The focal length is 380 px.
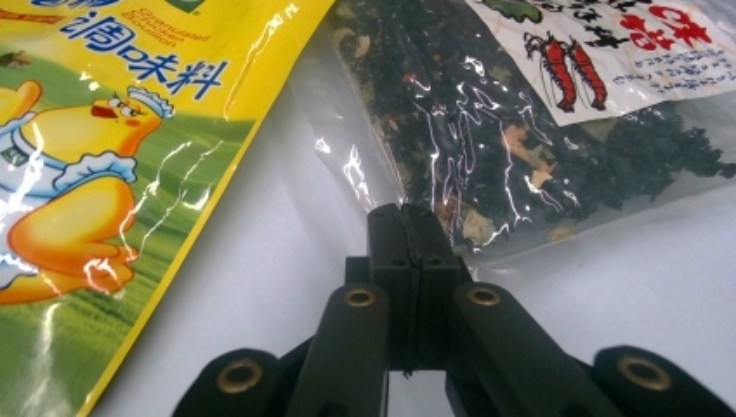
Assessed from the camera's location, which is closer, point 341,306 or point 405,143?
point 341,306

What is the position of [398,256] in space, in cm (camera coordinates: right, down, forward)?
(0.6, 1.0, 7.7)

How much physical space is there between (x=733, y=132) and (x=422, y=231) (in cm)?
15.2

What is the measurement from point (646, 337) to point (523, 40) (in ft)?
0.390

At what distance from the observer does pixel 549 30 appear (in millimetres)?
160

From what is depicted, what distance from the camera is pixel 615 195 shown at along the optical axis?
12.9cm

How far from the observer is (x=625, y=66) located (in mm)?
156

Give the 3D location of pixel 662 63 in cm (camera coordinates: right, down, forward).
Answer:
(12.7, -6.2, 16.1)

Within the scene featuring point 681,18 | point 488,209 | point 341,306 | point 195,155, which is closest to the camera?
point 341,306

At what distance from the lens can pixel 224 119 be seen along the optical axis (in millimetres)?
130

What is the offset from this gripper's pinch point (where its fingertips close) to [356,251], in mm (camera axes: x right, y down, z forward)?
(-12, 8, 16)

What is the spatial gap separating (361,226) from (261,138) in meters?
0.054

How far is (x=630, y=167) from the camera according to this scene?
13.3cm

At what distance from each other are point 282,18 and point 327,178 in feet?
0.230

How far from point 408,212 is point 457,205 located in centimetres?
1.4

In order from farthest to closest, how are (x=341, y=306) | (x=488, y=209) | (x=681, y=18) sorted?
(x=681, y=18) → (x=488, y=209) → (x=341, y=306)

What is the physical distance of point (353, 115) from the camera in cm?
15.8

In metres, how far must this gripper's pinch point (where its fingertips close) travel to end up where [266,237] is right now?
0.046

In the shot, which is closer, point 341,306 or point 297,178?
point 341,306

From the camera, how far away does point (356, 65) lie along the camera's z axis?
0.498ft

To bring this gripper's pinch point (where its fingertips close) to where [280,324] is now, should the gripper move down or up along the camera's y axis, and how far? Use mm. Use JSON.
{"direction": "down", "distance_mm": 28}

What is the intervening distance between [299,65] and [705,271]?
7.22 inches

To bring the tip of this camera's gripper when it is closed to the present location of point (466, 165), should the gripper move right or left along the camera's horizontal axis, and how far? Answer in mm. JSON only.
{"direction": "right", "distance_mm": 18}

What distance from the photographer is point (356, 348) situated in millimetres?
55

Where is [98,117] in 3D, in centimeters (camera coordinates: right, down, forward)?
(-8.5, -2.9, 11.8)

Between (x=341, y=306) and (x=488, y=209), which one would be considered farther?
(x=488, y=209)

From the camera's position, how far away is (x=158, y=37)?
0.147m
